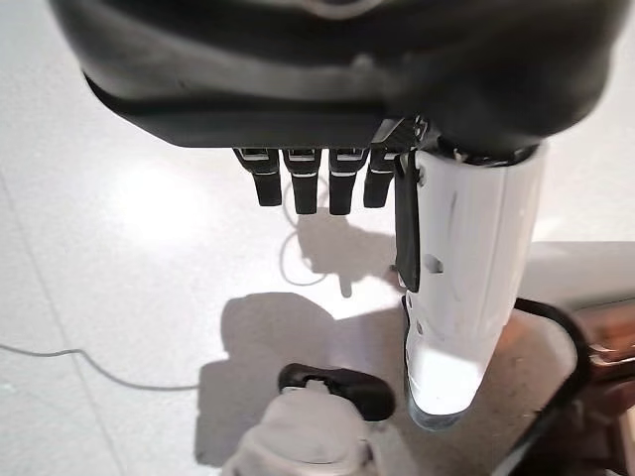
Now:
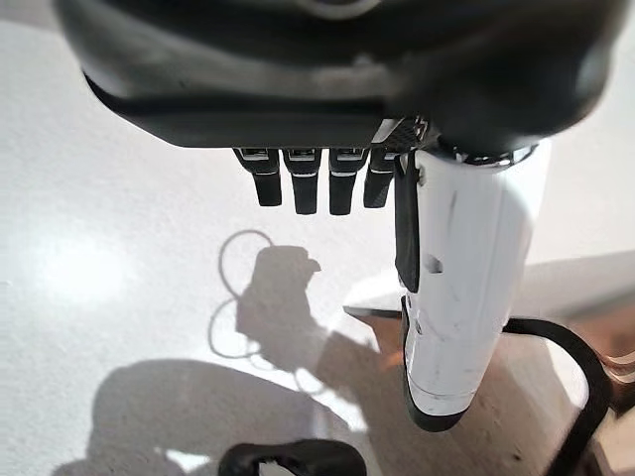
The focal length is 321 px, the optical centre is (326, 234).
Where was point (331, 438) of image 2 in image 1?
[367, 372]
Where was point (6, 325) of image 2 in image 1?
[126, 256]
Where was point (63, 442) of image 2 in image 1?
[170, 345]
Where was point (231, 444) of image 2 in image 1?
[287, 363]
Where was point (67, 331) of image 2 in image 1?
[169, 265]
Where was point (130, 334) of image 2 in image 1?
[214, 271]
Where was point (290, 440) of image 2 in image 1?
[336, 368]
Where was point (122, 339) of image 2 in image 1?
[209, 275]
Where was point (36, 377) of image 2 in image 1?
[149, 297]
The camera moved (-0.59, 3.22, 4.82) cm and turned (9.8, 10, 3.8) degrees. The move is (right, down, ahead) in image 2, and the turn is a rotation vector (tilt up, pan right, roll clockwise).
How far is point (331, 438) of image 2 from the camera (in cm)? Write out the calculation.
Match in image 1: (367, 372)
Lens distortion: small
With the camera's turn undone = (367, 372) rotated by (-9.8, -10, -3.8) degrees = (324, 440)
Parallax in x = 324 - 331 = -7 px, too small to triangulate
Estimated depth ~ 44.3 cm
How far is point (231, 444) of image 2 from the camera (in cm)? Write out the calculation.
Match in image 1: (287, 363)
Lens distortion: small
With the camera's turn undone = (287, 363) rotated by (-9.8, -10, -3.8) degrees = (234, 444)
Parallax in x = 234 - 231 = 3 px, too small to triangulate
Estimated depth ~ 41.9 cm
